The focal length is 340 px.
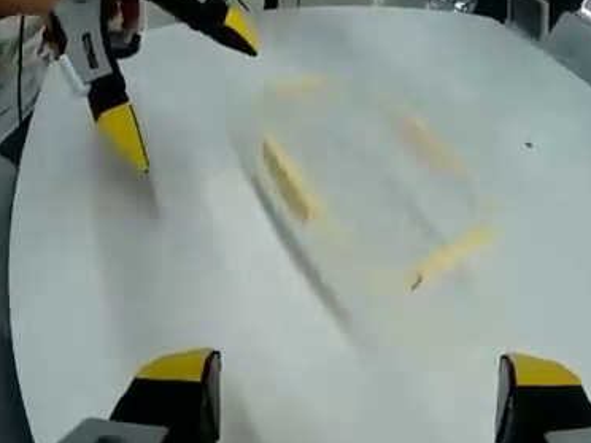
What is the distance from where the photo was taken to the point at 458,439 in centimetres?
16.0

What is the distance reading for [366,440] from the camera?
16.4 cm

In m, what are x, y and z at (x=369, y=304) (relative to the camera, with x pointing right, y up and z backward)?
(0.049, -0.057, -0.219)

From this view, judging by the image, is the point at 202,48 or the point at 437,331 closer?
the point at 437,331

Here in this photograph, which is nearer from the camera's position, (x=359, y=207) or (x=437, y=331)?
(x=437, y=331)

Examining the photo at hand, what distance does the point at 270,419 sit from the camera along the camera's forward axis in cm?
17.2

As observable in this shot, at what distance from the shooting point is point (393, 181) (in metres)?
0.29

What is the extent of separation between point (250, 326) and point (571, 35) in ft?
4.18

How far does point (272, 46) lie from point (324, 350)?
41.7 cm

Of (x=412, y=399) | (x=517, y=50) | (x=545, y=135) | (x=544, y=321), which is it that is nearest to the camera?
(x=412, y=399)

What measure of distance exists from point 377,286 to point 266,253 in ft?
0.27

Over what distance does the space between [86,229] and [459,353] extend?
299 millimetres

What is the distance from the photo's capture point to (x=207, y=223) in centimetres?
25.3

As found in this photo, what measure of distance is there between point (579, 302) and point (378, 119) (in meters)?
0.28

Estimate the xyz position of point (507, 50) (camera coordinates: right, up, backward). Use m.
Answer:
(0.472, 0.393, -0.577)

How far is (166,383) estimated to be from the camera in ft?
0.28

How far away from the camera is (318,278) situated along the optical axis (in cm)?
23.0

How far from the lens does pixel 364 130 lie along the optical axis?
33.1 cm

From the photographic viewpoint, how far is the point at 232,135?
315 millimetres

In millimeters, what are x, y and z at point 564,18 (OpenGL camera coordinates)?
(907, 707, -715)

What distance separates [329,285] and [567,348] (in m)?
0.20

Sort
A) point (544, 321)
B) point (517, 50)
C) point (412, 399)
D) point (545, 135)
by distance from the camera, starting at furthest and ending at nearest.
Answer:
point (517, 50)
point (545, 135)
point (544, 321)
point (412, 399)
